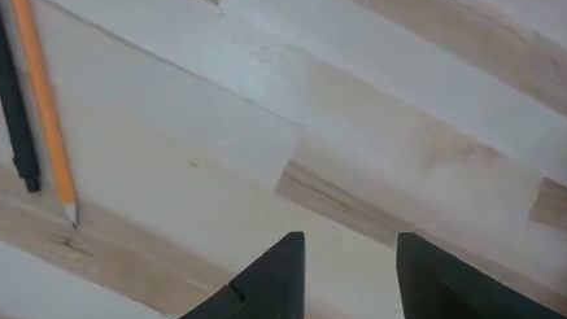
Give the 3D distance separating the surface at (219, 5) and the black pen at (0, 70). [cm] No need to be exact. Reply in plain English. The distance of the surface at (219, 5) from the black pen at (0, 70) is about 13 centimetres.
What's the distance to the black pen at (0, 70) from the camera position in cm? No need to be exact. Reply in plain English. The black pen at (0, 70) sits 25 centimetres from the camera.
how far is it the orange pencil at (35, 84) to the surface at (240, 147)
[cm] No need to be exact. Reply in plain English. The orange pencil at (35, 84) and the surface at (240, 147) are 12 centimetres apart.
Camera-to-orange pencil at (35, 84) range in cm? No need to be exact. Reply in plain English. The depth of the orange pencil at (35, 84) is 25 centimetres.
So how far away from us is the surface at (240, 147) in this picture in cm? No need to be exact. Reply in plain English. The camera sees the surface at (240, 147) at a depth of 26 centimetres.
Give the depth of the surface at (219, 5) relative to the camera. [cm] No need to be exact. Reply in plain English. The image puts the surface at (219, 5) at a depth of 26 centimetres.
